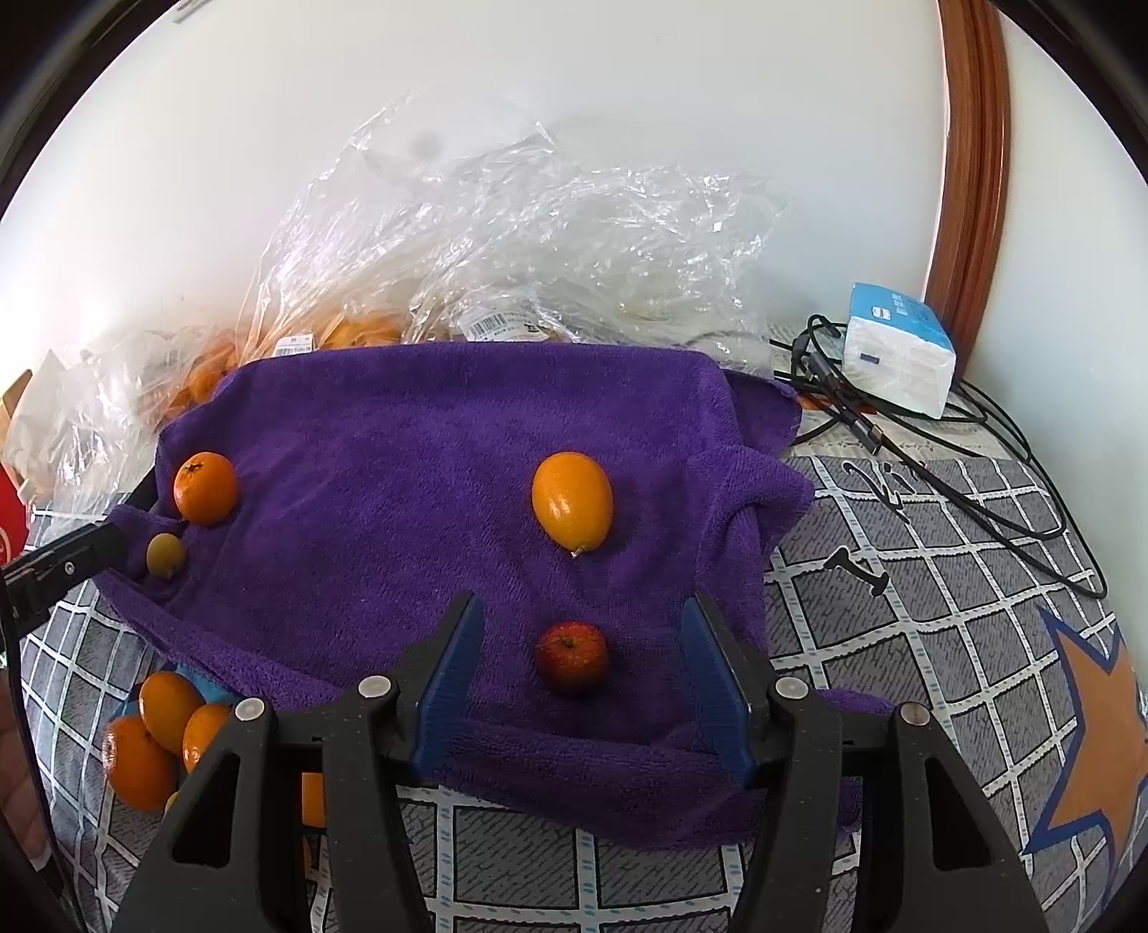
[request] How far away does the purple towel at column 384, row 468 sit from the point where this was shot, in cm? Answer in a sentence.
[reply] From the viewpoint of this photo, the purple towel at column 384, row 468 is 21cm away.
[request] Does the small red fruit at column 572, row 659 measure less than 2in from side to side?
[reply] Yes
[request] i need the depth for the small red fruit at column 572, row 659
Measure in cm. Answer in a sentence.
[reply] From the lens, the small red fruit at column 572, row 659 is about 12cm away.
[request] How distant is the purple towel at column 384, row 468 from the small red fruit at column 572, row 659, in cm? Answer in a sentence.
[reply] As the crow flies, the small red fruit at column 572, row 659 to the purple towel at column 384, row 468 is 15cm.
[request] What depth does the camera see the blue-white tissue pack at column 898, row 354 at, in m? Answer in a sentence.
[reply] Along the camera's viewing axis, the blue-white tissue pack at column 898, row 354 is 0.24m out.
